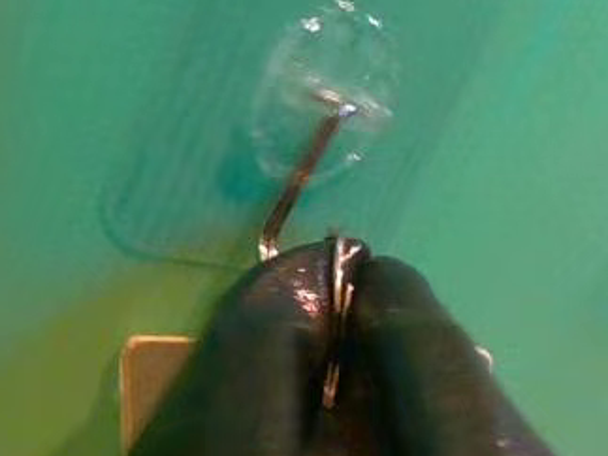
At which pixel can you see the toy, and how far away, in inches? I can't see the toy here.
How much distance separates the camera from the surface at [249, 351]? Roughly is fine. 3 inches
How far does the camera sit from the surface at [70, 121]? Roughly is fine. 3 inches
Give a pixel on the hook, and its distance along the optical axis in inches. [309, 159], 4 inches
